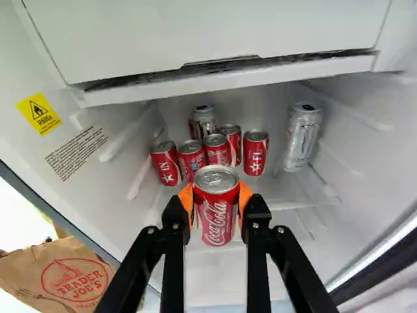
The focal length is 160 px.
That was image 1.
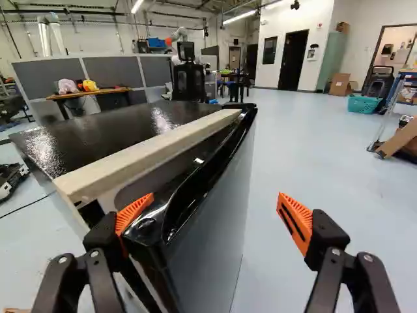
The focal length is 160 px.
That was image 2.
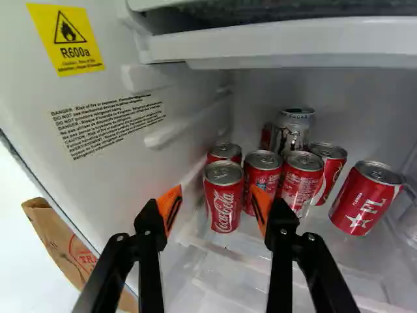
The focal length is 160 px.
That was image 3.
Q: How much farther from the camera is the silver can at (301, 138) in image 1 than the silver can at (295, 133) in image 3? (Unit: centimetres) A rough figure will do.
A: 7 cm.
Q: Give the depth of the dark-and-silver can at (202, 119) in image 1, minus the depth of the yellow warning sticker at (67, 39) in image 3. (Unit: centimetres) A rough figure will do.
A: 28 cm.
